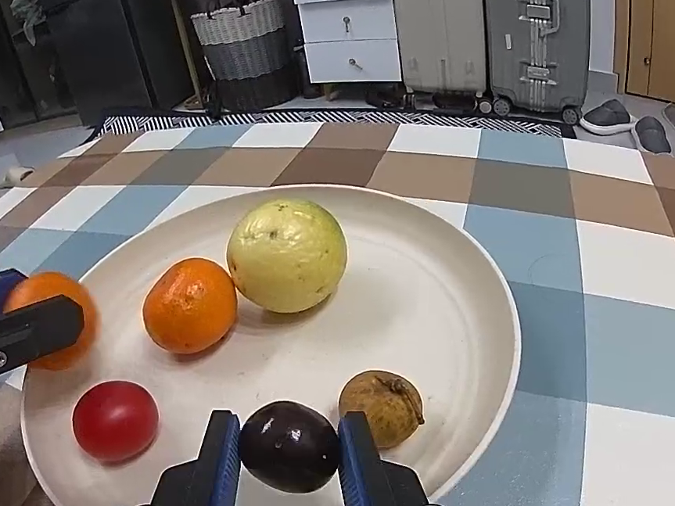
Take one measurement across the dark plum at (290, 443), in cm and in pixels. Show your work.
Real span: about 2.3 cm
Edge pixels: (273, 488), (306, 407)
Span in pixels = sqrt((306 - 273)^2 + (488 - 407)^2) = 87 px
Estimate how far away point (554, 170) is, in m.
0.289
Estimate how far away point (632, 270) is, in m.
0.206
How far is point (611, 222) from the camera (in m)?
0.238
